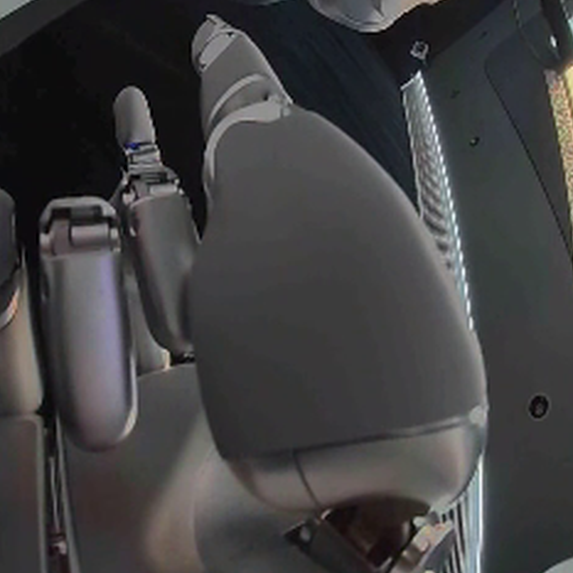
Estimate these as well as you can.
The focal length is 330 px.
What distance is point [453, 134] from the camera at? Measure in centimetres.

193.0 centimetres.

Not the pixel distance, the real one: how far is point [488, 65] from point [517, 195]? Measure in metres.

0.967 metres.

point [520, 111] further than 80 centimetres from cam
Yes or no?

Yes.

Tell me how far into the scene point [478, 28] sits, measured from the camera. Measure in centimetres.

207.1 centimetres.

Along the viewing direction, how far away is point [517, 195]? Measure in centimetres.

144.5 centimetres.

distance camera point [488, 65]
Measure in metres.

1.872 metres.

